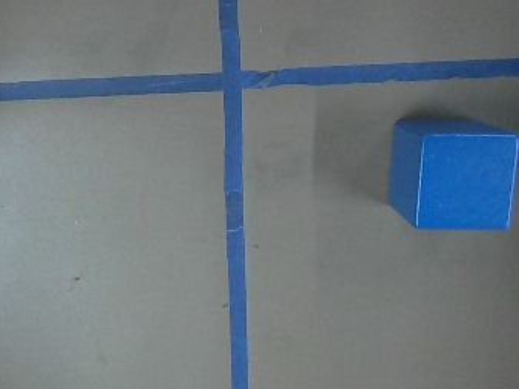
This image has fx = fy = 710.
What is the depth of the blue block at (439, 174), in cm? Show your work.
Actual span ≈ 6.4 cm
Edges: (391, 174), (516, 174)
Apparent span = 516 - 391 = 125 px
Distance from the camera = focal length * actual span / apparent span = 710 * 6.4 / 125 = 36.4 cm
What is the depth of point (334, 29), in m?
0.381
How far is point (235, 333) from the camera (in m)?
0.425
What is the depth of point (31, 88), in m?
0.386
